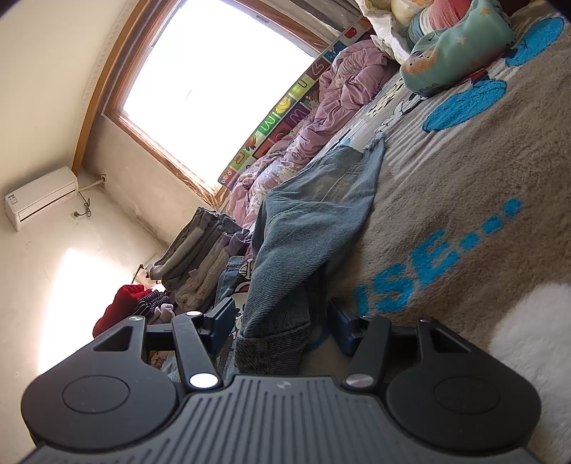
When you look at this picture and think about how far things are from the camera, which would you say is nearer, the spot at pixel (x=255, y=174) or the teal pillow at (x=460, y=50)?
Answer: teal pillow at (x=460, y=50)
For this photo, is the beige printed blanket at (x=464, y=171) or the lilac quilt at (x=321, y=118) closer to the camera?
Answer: beige printed blanket
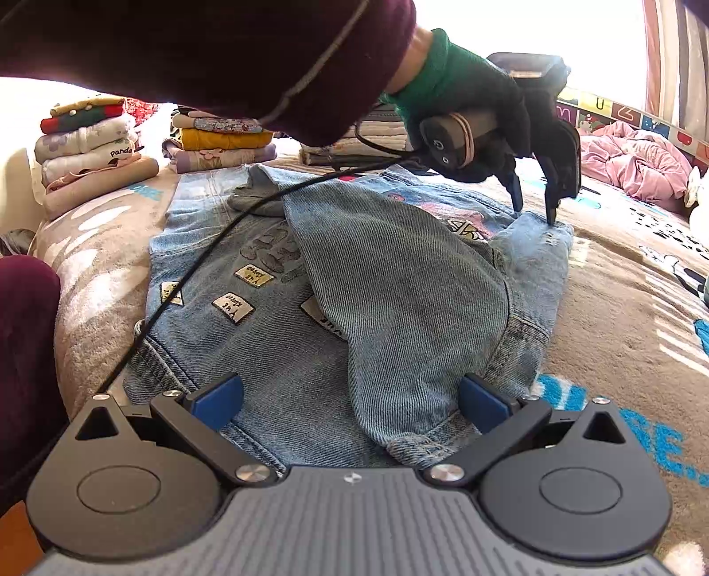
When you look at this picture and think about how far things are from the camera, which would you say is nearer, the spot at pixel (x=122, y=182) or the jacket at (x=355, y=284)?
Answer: jacket at (x=355, y=284)
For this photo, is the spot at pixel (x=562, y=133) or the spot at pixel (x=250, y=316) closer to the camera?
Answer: spot at pixel (x=250, y=316)
